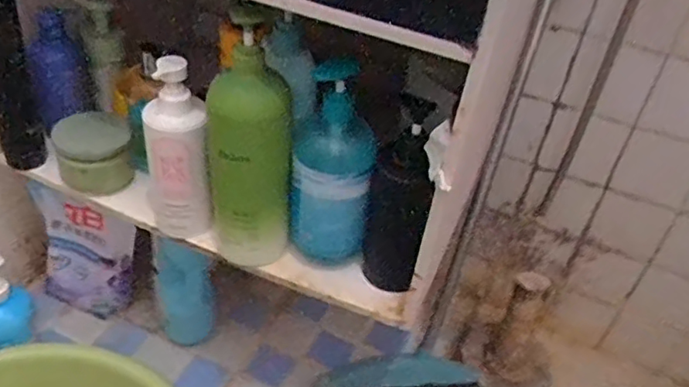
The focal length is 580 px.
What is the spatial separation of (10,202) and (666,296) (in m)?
1.100

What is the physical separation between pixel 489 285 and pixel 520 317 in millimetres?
137

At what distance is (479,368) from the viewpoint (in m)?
0.968

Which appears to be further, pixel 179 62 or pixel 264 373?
pixel 264 373

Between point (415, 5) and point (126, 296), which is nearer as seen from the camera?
point (415, 5)

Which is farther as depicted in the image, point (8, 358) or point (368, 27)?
point (8, 358)

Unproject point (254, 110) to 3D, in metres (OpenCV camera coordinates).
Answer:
(-0.081, -0.074, 0.524)

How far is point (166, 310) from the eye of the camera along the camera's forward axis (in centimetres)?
92.6

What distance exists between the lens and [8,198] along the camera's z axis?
0.868 meters

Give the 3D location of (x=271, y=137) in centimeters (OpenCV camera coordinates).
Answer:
(-6.8, -5.2, 53.7)

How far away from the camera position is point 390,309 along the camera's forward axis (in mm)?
604

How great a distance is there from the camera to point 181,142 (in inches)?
23.29

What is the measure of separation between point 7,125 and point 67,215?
258 mm

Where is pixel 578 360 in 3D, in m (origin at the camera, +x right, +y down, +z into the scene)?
(0.431, 0.307, 1.077)

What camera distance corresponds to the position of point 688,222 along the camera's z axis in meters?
0.935

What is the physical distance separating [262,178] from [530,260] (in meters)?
0.654

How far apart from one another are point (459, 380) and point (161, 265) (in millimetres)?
508

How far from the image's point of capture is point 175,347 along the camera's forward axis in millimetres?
924

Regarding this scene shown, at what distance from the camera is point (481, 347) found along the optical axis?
0.983 meters

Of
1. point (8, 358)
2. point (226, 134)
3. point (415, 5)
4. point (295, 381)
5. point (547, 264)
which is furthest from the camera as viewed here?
point (547, 264)

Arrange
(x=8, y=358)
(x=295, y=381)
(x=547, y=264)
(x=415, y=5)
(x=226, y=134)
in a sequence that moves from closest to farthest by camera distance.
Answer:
(x=415, y=5) → (x=226, y=134) → (x=8, y=358) → (x=295, y=381) → (x=547, y=264)

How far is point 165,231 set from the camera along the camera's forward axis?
0.666 metres

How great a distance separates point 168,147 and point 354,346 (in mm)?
513
